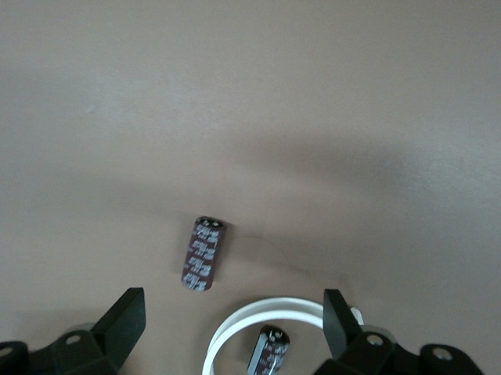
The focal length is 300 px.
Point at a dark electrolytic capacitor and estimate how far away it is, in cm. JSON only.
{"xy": [272, 345], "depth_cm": 28.3}
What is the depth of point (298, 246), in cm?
29.0
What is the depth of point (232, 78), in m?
0.263
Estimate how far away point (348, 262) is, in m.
0.292
